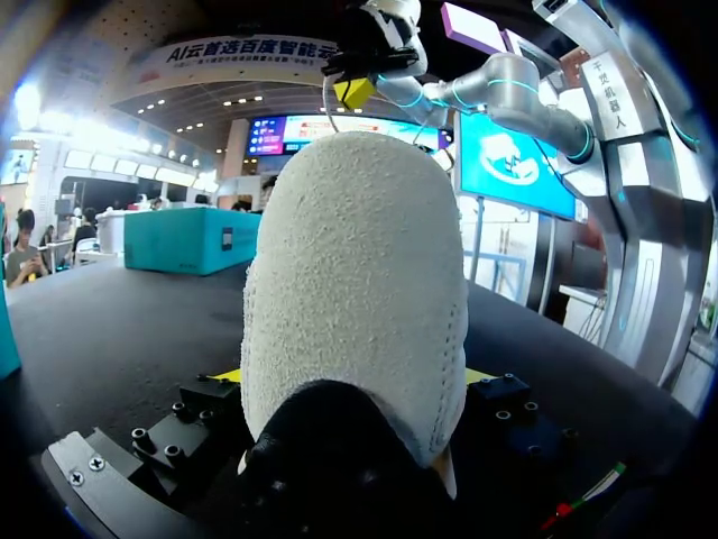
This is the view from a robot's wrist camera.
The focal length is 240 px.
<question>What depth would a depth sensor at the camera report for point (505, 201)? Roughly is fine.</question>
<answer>It's about 133 centimetres away.</answer>
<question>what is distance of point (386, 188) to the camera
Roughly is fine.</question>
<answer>Around 6 centimetres.</answer>
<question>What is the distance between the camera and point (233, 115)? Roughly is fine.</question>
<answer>Maybe 522 centimetres.</answer>
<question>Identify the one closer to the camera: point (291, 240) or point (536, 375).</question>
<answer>Should be point (291, 240).</answer>
